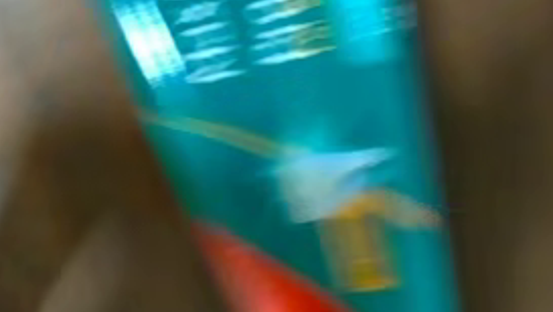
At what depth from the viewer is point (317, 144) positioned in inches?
2.76

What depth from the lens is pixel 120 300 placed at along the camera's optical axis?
0.308 feet

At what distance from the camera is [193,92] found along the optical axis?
0.225ft

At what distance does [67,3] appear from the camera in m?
0.076

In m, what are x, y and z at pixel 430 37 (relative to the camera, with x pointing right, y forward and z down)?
(0.018, 0.082, -0.014)

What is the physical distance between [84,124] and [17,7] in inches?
0.64

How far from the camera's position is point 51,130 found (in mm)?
82

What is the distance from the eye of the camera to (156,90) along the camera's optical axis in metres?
0.069

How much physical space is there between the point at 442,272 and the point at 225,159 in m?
0.029

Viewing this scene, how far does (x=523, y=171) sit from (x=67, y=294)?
6.6 centimetres

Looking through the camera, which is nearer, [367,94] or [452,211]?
[367,94]

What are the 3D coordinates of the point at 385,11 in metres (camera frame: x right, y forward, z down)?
(0.010, 0.067, -0.014)

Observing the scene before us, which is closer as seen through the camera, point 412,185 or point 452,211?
point 412,185

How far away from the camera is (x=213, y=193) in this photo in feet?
0.240

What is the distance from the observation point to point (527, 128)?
9.0 cm

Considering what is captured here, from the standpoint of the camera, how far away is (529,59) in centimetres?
8.5

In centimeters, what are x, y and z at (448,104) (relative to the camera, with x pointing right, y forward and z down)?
(2.1, 8.7, -0.6)

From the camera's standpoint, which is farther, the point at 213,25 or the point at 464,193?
the point at 464,193

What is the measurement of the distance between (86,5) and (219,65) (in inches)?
0.79
